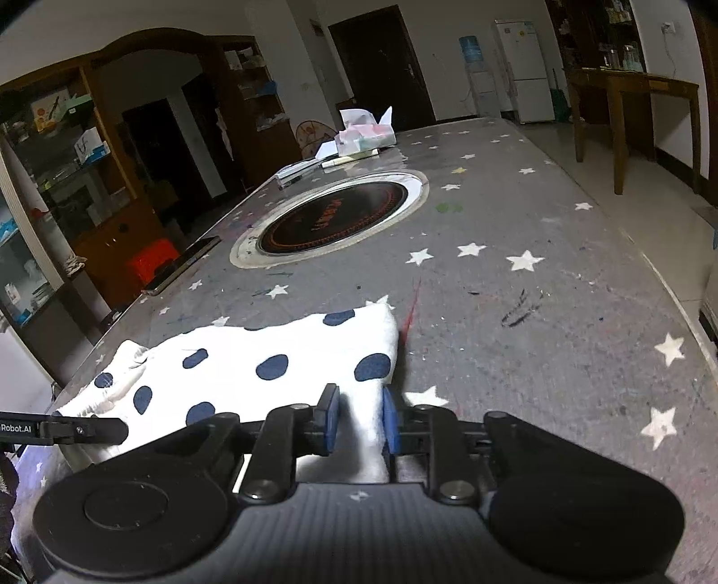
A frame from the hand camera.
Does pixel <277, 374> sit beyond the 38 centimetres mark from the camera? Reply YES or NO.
NO
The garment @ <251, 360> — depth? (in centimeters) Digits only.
18.3
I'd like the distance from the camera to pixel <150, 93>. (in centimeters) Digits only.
325.6
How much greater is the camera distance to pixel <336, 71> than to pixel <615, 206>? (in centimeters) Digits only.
236.7
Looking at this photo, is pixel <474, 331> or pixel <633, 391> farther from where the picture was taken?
pixel <474, 331>
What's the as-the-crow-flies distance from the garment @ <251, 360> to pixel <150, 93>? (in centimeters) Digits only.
520.9
